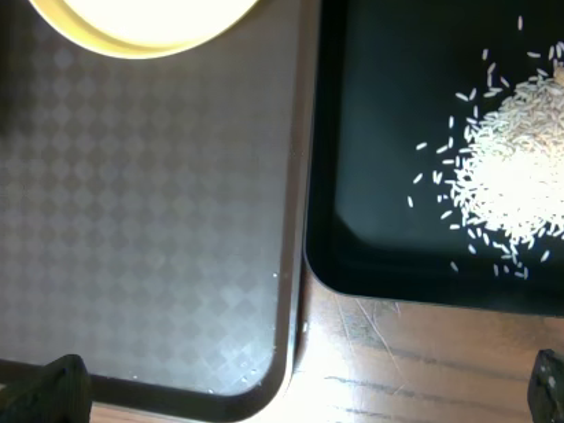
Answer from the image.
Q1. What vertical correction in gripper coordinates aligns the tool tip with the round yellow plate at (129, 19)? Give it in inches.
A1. 3.0 up

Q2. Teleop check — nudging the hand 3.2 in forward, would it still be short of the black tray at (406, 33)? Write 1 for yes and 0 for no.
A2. 1

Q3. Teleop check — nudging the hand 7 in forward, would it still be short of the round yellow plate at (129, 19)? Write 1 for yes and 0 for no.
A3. 1

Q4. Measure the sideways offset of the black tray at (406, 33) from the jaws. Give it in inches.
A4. 2.3 to the right

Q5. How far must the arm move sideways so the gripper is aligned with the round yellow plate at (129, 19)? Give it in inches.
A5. 4.2 to the left

